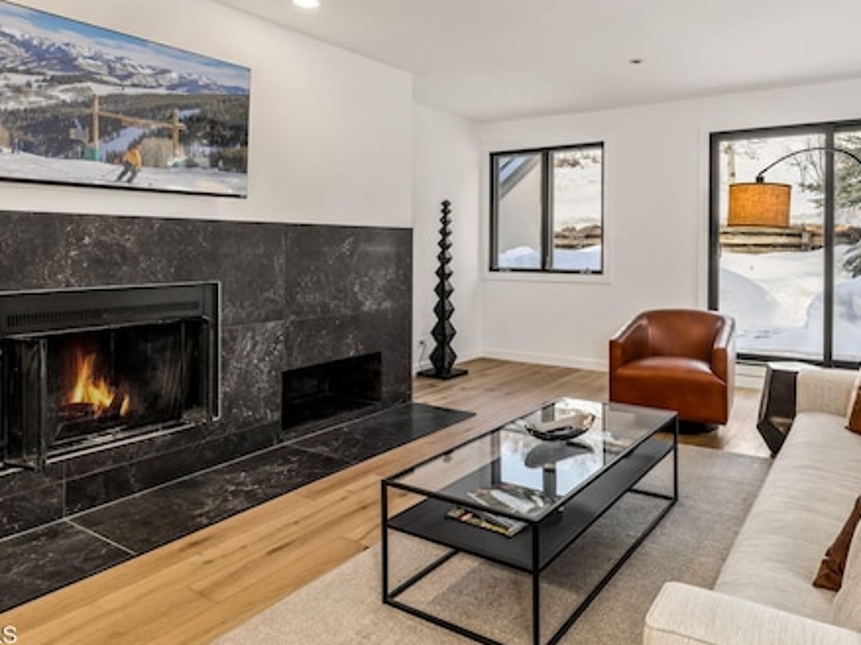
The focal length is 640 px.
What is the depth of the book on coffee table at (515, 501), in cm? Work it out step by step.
Endpoints: (472, 491), (551, 510)
Physical size ≈ 26.1 cm
Apparent size = √((551 − 472)² + (510 − 491)²) = 81 px
Distance from the camera = focal length × physical size / apparent size = 640 × 26.1 / 81 = 206.2 cm
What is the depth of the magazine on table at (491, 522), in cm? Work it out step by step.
Endpoints: (449, 509), (521, 531)
Physical size ≈ 24.9 cm
Apparent size = √((521 − 449)² + (531 − 509)²) = 75 px
Distance from the camera = focal length × physical size / apparent size = 640 × 24.9 / 75 = 212.5 cm
